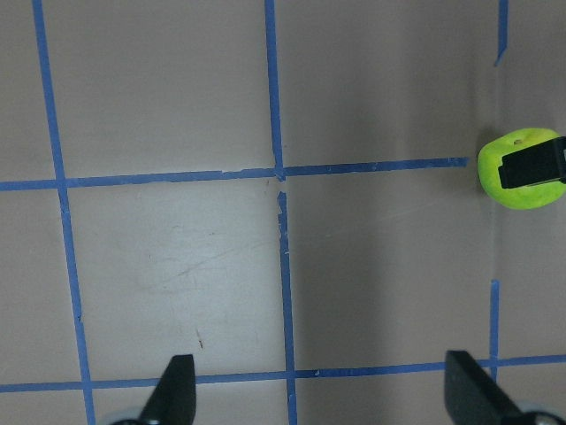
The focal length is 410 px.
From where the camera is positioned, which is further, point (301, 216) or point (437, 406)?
point (437, 406)

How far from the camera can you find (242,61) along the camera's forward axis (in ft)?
1.408

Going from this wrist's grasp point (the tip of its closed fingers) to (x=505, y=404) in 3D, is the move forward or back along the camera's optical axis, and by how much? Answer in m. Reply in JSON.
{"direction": "back", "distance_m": 0.050}

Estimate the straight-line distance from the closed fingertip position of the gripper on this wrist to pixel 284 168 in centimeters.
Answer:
30.6

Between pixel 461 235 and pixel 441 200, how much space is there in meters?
0.046

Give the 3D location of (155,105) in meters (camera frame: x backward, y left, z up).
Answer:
(-0.435, 0.140, 0.113)

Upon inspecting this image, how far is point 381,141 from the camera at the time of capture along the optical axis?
0.443 meters

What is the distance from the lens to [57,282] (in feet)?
1.521

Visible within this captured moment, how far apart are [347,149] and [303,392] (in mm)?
291

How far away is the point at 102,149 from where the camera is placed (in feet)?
1.448

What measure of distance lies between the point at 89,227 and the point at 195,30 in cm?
24.1

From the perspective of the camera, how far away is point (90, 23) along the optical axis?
0.421m

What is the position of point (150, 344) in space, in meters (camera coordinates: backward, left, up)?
(-0.477, 0.159, -0.155)

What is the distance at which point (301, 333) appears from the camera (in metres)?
0.477

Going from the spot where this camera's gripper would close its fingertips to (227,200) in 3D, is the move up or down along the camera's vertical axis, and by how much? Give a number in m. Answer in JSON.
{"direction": "up", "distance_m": 0.071}

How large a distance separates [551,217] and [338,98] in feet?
0.900

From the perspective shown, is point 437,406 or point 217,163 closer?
point 217,163

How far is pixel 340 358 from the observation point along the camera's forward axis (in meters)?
0.482

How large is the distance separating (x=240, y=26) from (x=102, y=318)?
358 millimetres

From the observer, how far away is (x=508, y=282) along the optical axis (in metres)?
0.469

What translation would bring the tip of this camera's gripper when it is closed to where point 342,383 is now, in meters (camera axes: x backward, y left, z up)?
(-0.326, -0.055, -0.146)

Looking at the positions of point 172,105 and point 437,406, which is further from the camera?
point 437,406

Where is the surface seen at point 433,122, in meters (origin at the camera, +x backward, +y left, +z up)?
(-0.441, -0.158, 0.096)

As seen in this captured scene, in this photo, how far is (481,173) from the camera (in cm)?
41.6

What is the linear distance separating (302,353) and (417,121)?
294 millimetres
